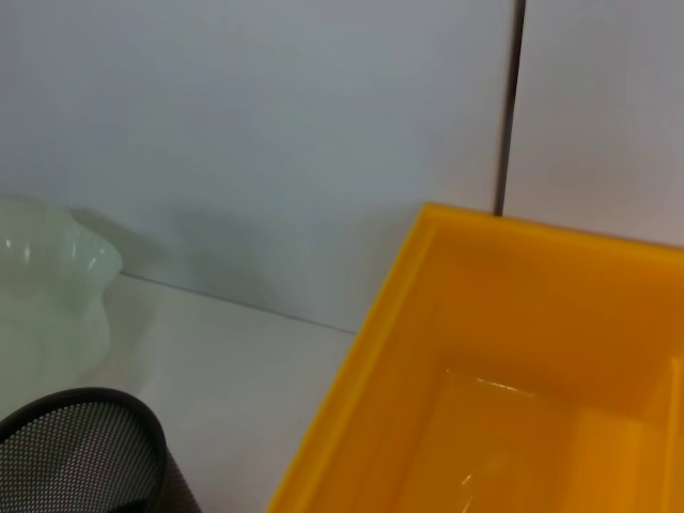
### distance from camera to point (296, 309)?
0.425m

### distance from camera to point (638, 95)?
0.257m

### distance from camera to point (348, 376)?
0.270m

### distance from camera to point (276, 169)?
0.348m

### distance from camera to point (504, 497)?
0.332m

